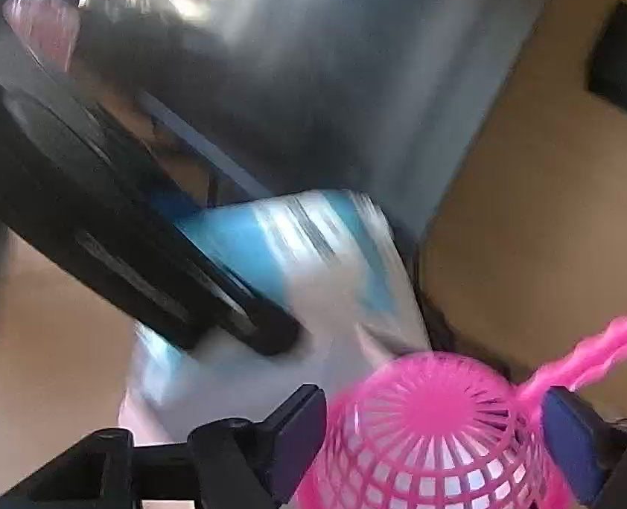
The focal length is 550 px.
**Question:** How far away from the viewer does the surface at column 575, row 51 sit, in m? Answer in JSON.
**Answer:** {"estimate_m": 0.415}

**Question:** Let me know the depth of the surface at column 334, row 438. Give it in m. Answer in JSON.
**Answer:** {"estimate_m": 0.136}

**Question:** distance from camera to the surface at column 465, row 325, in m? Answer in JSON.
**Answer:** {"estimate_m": 0.528}

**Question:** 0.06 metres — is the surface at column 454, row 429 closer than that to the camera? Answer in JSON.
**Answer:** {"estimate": false}

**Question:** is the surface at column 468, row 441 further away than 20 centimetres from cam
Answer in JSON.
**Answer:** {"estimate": false}

